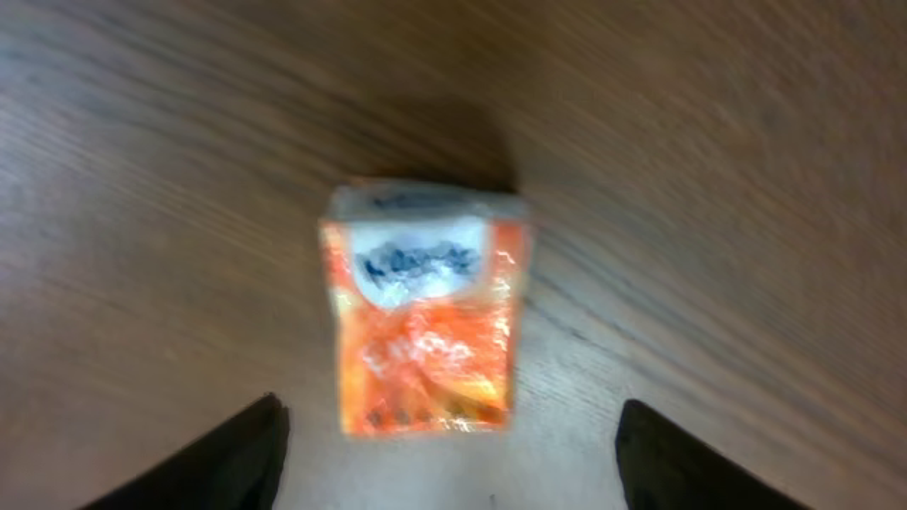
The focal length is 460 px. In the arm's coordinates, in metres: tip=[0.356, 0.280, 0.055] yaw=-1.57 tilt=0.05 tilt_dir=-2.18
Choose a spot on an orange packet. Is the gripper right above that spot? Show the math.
Orange packet: at (423, 241)
Going straight down, the gripper lands at: (444, 317)
Gap right in the image: about -0.005 m
Gap up in the image: about 0.023 m
Image right, in the arm's axes = (cos(yaw), sin(yaw)) = (cos(-1.57), sin(-1.57)) = (0.001, -1.000)
Image up, in the arm's axes = (-sin(yaw), cos(yaw)) = (1.000, 0.001)
Move = gap right * image right + gap up * image up = -0.005 * (0.001, -1.000) + 0.023 * (1.000, 0.001) = (0.023, 0.005) m
New position = tip + move = (0.356, 0.280) + (0.023, 0.005) = (0.379, 0.285) m
Distance to move = sqrt(0.023^2 + 0.005^2) = 0.024 m
Lined up (within 0.02 m)? 0.024 >= 0.02, so no
